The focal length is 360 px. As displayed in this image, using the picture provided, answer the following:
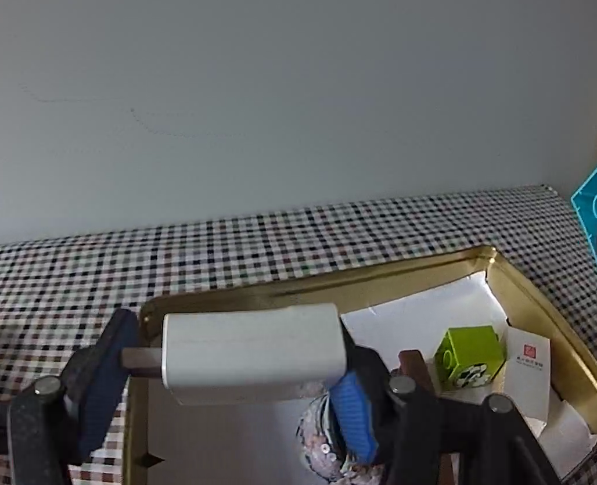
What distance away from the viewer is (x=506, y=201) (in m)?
0.456

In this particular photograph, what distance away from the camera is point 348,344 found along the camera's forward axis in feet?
0.305

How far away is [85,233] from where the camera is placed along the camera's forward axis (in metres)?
0.360

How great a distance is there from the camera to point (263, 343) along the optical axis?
0.279 ft

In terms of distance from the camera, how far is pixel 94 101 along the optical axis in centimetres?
28.6

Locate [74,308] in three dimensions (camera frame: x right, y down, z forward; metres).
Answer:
(-0.193, 0.061, 0.265)

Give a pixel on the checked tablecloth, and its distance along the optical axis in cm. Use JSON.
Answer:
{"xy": [236, 252], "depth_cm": 34.4}

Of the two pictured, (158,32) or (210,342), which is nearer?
(210,342)

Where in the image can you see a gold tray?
[558, 344]

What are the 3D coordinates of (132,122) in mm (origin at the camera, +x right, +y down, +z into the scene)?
(-161, -119, 310)

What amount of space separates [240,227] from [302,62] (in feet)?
0.611

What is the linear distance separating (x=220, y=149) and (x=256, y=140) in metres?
0.039

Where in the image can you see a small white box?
(526, 365)

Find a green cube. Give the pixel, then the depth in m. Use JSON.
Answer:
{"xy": [468, 356], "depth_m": 0.201}

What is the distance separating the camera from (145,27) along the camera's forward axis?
0.262 meters

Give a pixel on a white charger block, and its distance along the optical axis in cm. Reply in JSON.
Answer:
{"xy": [253, 354], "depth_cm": 8.3}

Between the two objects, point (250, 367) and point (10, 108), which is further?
point (10, 108)

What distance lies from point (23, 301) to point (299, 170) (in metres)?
0.320

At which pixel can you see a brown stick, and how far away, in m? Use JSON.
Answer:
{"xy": [414, 362], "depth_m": 0.209}

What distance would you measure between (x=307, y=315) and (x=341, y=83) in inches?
12.41

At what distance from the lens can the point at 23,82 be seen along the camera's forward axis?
0.249 meters

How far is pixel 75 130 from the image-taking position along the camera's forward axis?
0.968 feet
